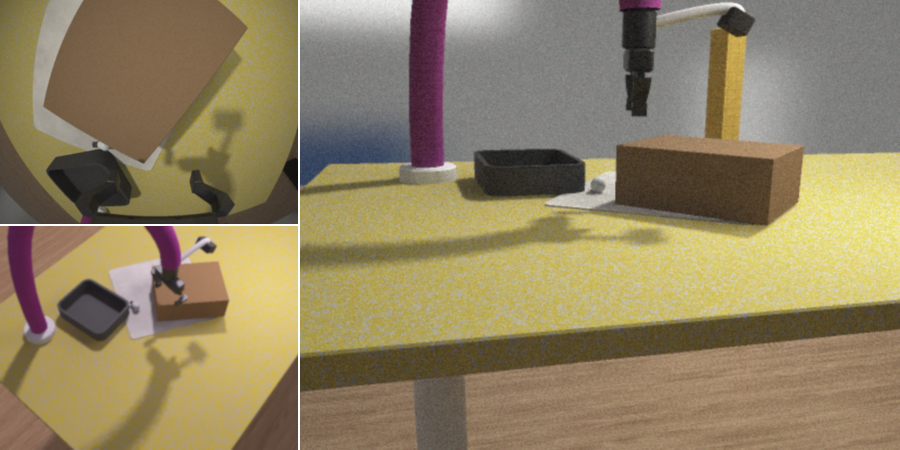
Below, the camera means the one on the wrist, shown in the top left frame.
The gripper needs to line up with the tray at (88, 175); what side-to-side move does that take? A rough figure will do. 16 centimeters to the left.
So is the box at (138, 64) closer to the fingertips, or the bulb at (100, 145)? The box.
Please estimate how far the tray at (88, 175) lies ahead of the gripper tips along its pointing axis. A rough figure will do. 12 centimeters.
